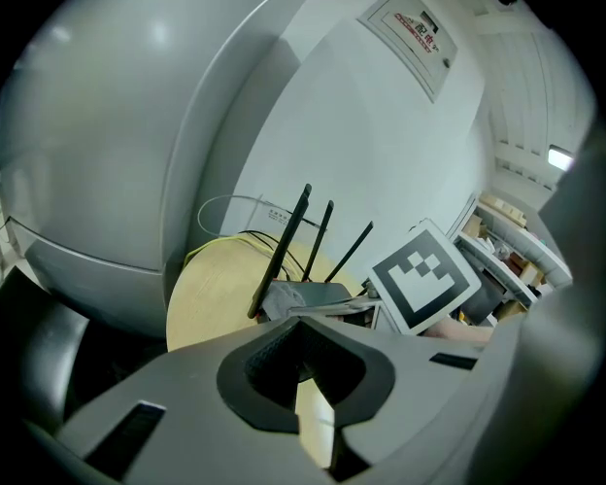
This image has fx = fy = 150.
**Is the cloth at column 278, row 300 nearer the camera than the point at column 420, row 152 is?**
Yes

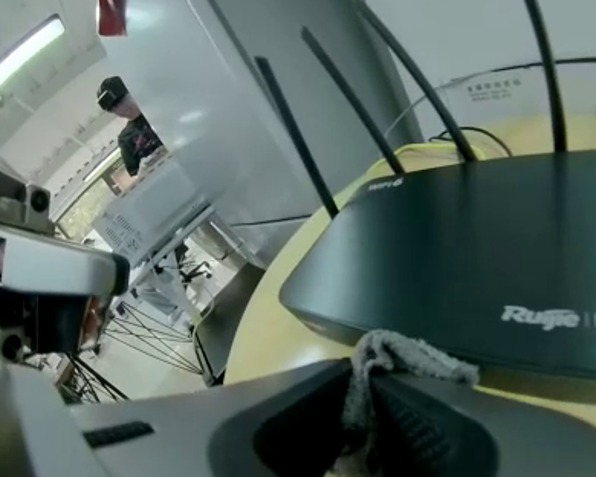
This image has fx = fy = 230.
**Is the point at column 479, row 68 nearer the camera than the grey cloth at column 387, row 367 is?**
No

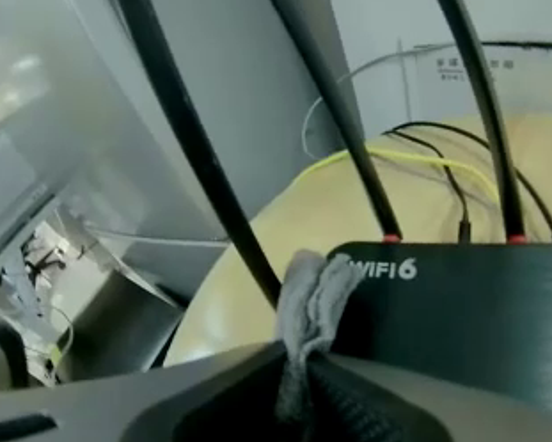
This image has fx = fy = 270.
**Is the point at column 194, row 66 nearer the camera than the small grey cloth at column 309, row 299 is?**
No

